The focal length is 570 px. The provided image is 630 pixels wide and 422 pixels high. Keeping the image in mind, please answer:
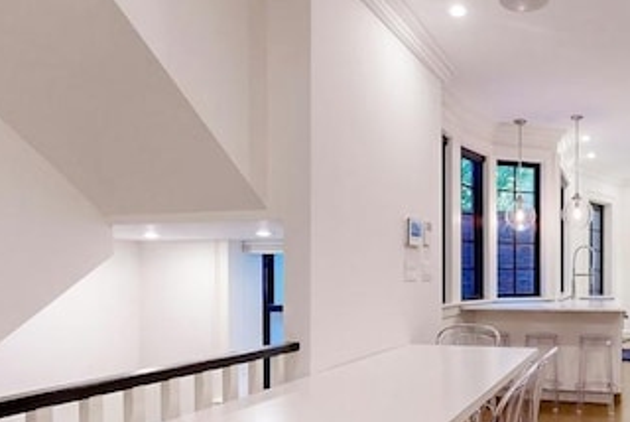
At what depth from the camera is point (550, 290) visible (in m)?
6.31

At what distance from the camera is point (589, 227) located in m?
8.02

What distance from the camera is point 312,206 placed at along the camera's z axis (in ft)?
8.64

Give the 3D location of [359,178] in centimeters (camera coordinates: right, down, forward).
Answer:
(25, -16, 309)

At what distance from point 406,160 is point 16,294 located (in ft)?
7.26

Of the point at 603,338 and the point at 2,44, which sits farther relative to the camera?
the point at 603,338

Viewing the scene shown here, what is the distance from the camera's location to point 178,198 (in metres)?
2.85

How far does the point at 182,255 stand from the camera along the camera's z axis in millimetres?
4067

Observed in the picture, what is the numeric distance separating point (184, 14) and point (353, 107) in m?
0.95

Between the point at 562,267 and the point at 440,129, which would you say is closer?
the point at 440,129

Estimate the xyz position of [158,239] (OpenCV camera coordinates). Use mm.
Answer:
(-958, 206, 3927)

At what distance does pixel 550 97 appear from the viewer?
495cm

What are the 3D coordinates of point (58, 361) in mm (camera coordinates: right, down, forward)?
(-1415, 876, 3515)

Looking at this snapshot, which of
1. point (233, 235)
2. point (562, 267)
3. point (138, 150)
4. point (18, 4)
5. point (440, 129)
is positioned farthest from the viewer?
point (562, 267)

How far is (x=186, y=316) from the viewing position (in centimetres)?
397

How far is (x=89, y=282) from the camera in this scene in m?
3.77

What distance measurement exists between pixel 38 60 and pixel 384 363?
1891mm

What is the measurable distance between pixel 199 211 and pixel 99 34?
88 centimetres

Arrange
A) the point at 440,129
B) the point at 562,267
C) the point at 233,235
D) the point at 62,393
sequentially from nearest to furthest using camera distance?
the point at 62,393
the point at 233,235
the point at 440,129
the point at 562,267

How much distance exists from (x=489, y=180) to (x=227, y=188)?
3.73m

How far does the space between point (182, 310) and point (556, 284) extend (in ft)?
14.7

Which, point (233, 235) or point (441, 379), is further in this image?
point (233, 235)

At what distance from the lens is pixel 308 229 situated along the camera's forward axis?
8.57 ft
